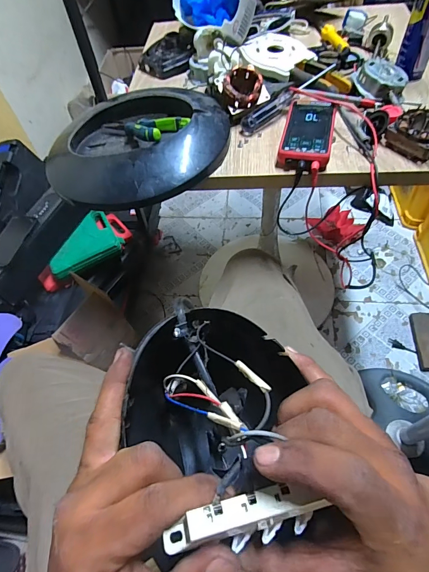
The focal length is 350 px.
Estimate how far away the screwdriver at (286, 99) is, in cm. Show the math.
Opposite edges: (241, 131), (336, 64)
Real span across the line of sight ≈ 19.8 cm
Apparent span = √((336 − 241)² + (131 − 64)²) = 116 px
Distance from the camera = focal length × real span / apparent span = 350 × 19.8 / 116 = 59.7 cm
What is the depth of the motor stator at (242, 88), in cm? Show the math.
Opposite edges: (242, 66), (242, 109)
Real span across the line of sight ≈ 7.1 cm
Apparent span = 109 − 66 = 43 px
Distance from the camera = focal length × real span / apparent span = 350 × 7.1 / 43 = 57.8 cm
